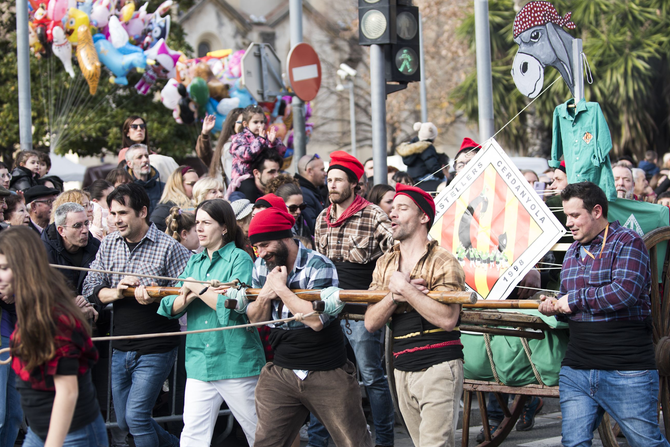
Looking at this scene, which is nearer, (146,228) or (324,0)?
(146,228)

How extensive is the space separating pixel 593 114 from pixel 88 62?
10.8 meters

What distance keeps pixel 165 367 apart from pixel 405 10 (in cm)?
439

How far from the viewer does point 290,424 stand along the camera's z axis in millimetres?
5409

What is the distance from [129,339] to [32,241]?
7.50 feet

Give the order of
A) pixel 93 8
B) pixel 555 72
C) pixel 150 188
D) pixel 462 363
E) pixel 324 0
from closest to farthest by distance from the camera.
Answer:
pixel 462 363 < pixel 150 188 < pixel 93 8 < pixel 555 72 < pixel 324 0

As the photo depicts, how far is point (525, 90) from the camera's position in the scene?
7487 millimetres

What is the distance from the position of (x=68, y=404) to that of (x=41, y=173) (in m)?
5.43

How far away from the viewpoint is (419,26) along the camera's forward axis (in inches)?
346

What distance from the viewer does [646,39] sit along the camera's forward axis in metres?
27.9

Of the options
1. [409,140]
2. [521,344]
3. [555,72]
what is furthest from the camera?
[555,72]

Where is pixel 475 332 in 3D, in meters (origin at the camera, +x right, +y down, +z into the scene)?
(0.88, 0.69, 6.09)

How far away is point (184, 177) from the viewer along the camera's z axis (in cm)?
889

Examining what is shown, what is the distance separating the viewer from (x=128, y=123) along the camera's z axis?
32.1 ft

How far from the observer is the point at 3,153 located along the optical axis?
27.8 meters

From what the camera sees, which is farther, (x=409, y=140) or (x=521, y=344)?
(x=409, y=140)

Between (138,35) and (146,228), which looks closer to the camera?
(146,228)

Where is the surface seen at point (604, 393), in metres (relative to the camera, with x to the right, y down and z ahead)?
(1.43, 0.90, 5.13)

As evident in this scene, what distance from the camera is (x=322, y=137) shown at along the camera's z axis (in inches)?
1836

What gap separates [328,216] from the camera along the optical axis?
7115 mm

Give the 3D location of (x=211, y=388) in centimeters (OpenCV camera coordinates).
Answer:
(-72, 96, 559)

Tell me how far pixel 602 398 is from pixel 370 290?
1358mm

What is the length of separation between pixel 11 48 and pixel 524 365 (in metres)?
23.7
